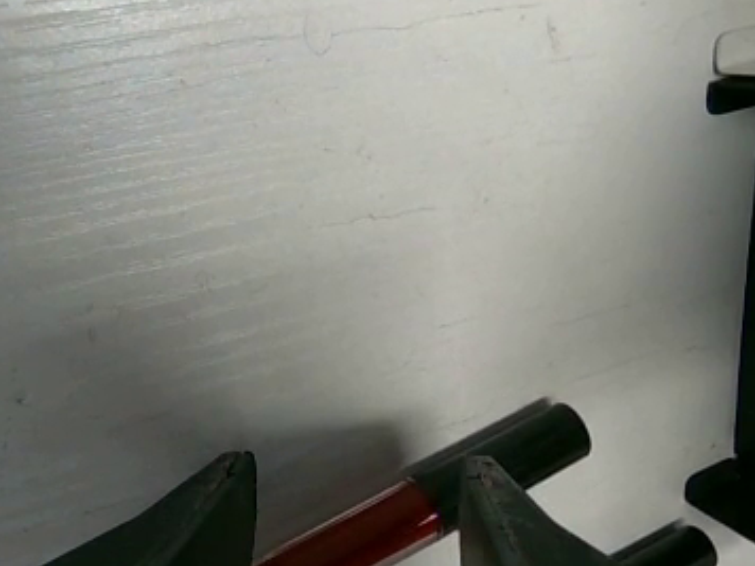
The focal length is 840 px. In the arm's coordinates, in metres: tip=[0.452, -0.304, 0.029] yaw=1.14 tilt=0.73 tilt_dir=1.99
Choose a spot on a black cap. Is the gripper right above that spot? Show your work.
Black cap: at (548, 439)
Going straight down, the gripper lands at: (323, 448)
Offset right in the picture ≈ 0.049 m
Offset up in the picture ≈ -0.007 m
Picture right, in the arm's axes = (cos(yaw), sin(yaw)) = (cos(1.14), sin(1.14)) = (0.418, 0.909)
Picture up, in the arm's axes = (-sin(yaw), cos(yaw)) = (-0.909, 0.418)
Move = offset right * picture right + offset up * picture up = 0.049 * (0.418, 0.909) + (-0.007) * (-0.909, 0.418) = (0.027, 0.042) m
New position = tip + move = (0.452, -0.304) + (0.027, 0.042) = (0.479, -0.262) m
Distance to move = sqrt(0.027^2 + 0.042^2) = 0.050 m
Lined up (within 0.02 m)? 0.050 >= 0.02, so no
